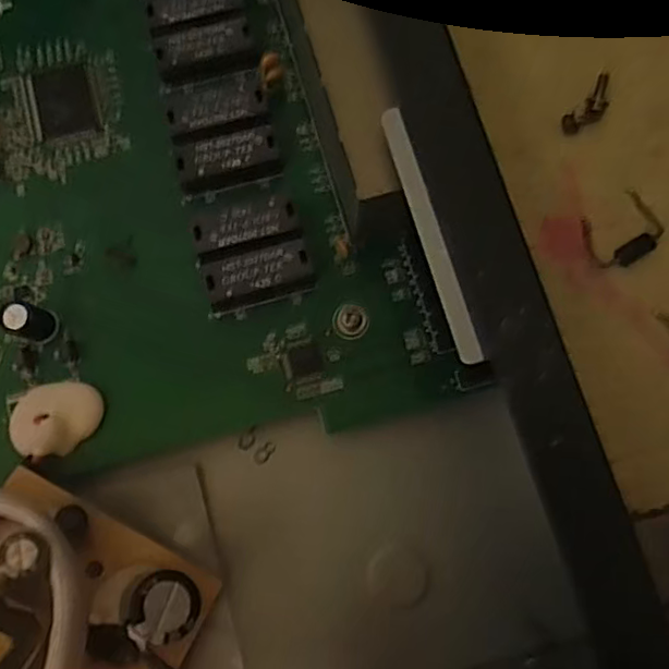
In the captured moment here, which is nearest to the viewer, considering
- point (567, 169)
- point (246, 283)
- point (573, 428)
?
point (573, 428)

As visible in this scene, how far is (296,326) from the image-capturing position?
0.524 feet

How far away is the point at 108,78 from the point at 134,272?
5.4cm

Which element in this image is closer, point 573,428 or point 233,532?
point 573,428

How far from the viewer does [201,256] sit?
0.516 ft

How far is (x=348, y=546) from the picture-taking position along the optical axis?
0.519ft

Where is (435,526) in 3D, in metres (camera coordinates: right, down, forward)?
(0.024, 0.045, 0.157)

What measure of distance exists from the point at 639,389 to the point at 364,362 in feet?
0.225

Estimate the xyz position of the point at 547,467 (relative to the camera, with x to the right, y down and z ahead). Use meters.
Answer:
(0.038, 0.024, 0.119)

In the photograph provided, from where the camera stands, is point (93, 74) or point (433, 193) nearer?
point (433, 193)

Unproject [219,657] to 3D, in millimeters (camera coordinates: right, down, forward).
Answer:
(-26, 73, 151)

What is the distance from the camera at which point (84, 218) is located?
6.56 inches

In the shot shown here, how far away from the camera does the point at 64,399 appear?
153 millimetres

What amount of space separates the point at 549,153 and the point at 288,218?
0.075 meters

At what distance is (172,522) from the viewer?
156mm

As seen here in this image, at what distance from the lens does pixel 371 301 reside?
0.160 m

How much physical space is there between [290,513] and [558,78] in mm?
135

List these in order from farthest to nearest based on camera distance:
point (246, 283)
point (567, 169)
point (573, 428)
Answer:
1. point (567, 169)
2. point (246, 283)
3. point (573, 428)

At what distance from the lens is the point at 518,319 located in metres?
0.125

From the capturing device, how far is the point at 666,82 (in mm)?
182

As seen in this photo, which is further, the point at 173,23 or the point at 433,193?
the point at 173,23

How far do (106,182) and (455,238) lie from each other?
0.092 meters

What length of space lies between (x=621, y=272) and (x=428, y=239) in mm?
68
